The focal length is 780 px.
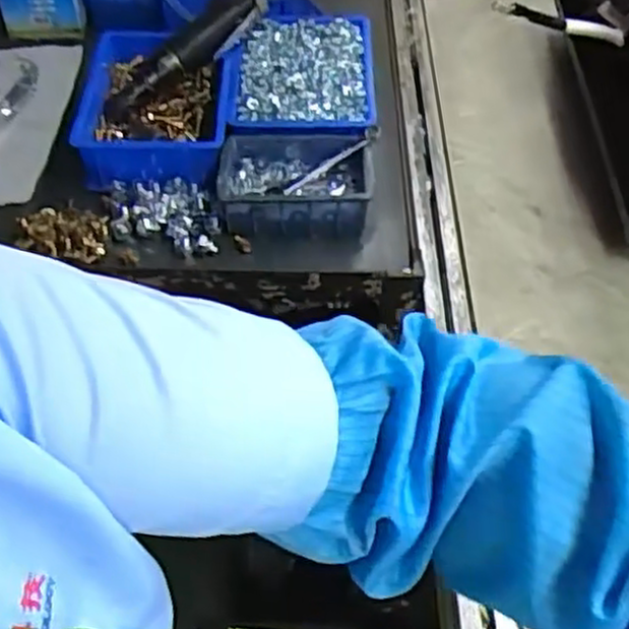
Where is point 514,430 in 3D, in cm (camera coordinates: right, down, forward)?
(7.1, 4.1, 28.1)

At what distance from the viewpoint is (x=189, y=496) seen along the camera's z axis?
11.01 inches

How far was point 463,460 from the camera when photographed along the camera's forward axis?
0.291 m

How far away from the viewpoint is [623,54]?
2.542 ft

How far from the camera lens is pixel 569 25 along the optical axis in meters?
0.724

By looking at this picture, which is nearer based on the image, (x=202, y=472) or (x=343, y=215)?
(x=202, y=472)

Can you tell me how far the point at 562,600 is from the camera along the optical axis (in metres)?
0.274

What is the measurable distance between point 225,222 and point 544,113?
0.412 metres

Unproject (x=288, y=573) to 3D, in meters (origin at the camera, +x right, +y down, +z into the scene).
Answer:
(-0.041, 0.401, 1.216)

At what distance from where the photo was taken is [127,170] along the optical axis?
0.780 meters

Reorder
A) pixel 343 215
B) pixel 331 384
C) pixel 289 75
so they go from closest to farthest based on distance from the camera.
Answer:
pixel 331 384 < pixel 343 215 < pixel 289 75

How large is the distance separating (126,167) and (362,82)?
0.854 ft

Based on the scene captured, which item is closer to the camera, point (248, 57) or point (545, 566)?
point (545, 566)

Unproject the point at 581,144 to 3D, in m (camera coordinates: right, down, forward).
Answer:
(0.298, -0.190, 0.881)

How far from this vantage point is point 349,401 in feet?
1.008

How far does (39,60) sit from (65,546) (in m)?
0.793

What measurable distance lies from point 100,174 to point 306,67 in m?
0.248

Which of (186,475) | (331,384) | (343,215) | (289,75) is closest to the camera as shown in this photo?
(186,475)

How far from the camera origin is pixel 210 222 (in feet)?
2.498

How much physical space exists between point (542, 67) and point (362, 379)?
0.795 metres

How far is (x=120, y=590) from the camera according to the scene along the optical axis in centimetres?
28.7

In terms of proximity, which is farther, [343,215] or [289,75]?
[289,75]
